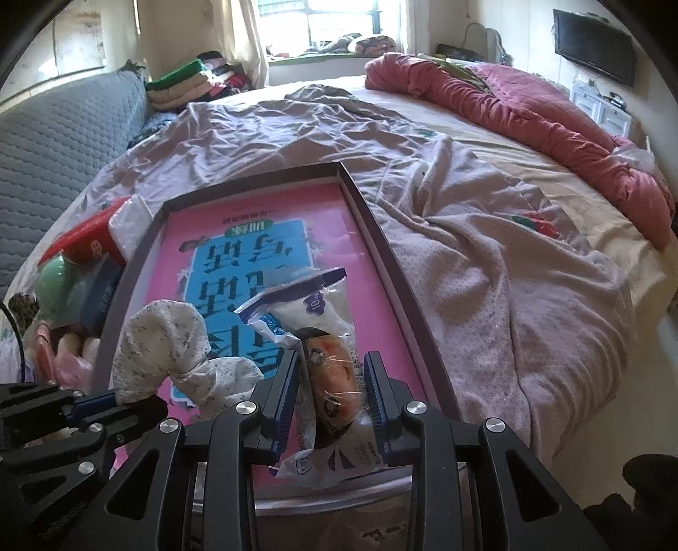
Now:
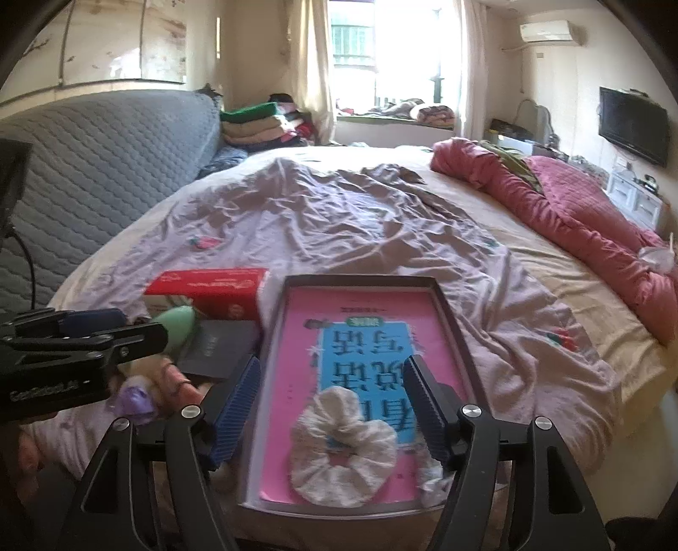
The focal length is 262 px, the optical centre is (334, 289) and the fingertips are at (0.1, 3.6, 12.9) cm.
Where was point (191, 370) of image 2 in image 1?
[55, 325]
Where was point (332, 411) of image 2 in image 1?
[154, 347]
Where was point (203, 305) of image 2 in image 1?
[72, 253]
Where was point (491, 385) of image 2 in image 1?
[429, 281]
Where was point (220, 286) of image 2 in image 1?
[86, 228]
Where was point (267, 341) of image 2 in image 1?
[127, 274]
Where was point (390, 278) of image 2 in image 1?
[281, 172]
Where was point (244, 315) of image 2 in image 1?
[103, 250]
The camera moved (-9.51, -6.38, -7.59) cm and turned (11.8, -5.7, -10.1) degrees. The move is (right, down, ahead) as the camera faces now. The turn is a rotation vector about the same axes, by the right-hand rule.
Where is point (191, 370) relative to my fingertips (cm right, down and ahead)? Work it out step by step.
Match in image 1: (55, 325)
Lens distortion: too large to triangulate
Depth by eye: about 22.4 cm
Right of the camera: about -14.2 cm
Down from the camera: about 8.0 cm
From the fingertips = (right, down, depth) - fingertips = (-14.2, 8.0, 22.4) - (0.1, 3.6, 12.9) = (-14.3, 4.4, 9.5) cm
Would the fingertips close on that exact spot? no
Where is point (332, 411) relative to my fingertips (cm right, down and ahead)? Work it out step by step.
Match in image 1: (154, 347)
Lens distortion: too large to triangulate
Depth by eye: about 21.9 cm
Right of the camera: about -0.2 cm
Down from the camera: about 11.0 cm
From the fingertips = (right, down, depth) - fingertips = (-0.2, 11.0, 21.9) - (0.1, 3.6, 12.9) = (-0.3, 7.4, 9.0) cm
Would the fingertips close on that exact spot? no
